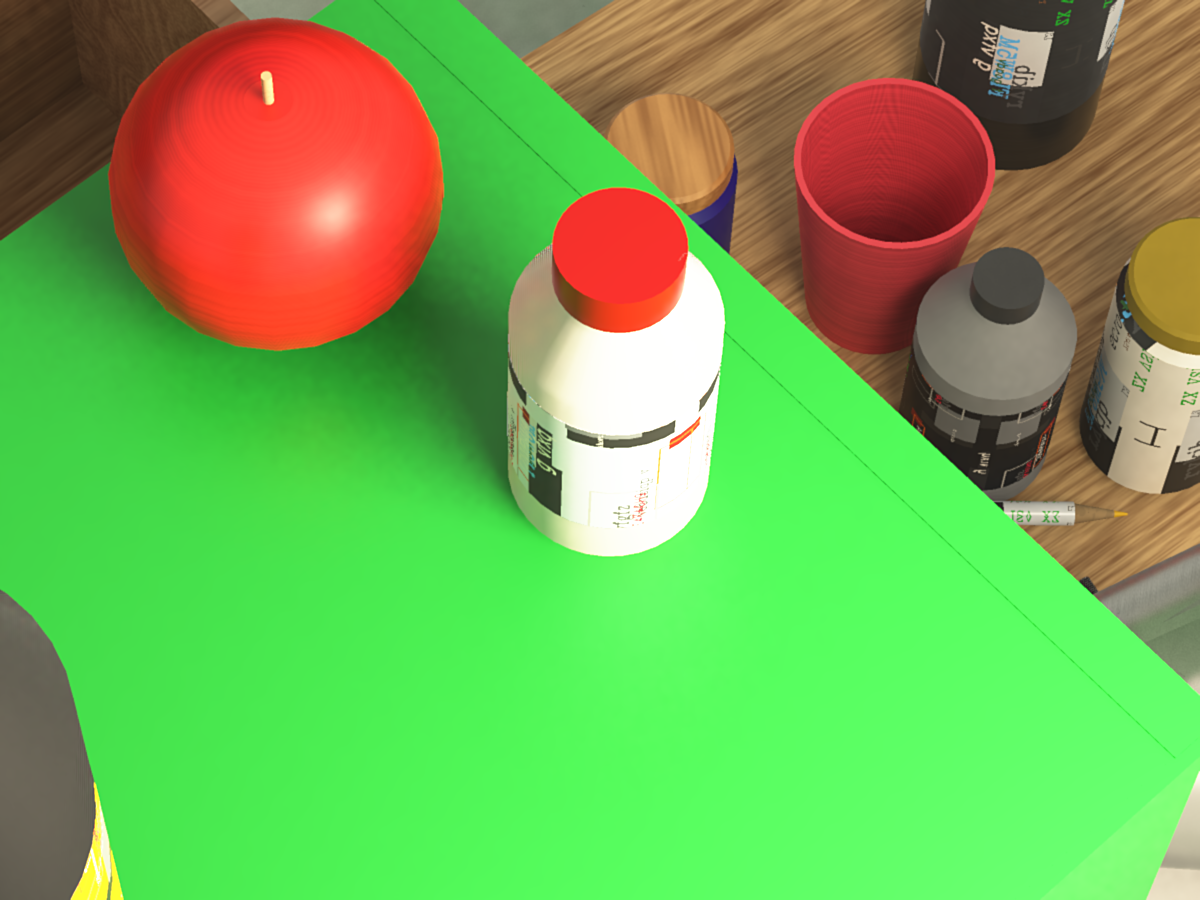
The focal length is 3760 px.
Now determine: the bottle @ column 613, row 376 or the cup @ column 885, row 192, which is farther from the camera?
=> the cup
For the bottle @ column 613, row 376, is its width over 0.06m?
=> no
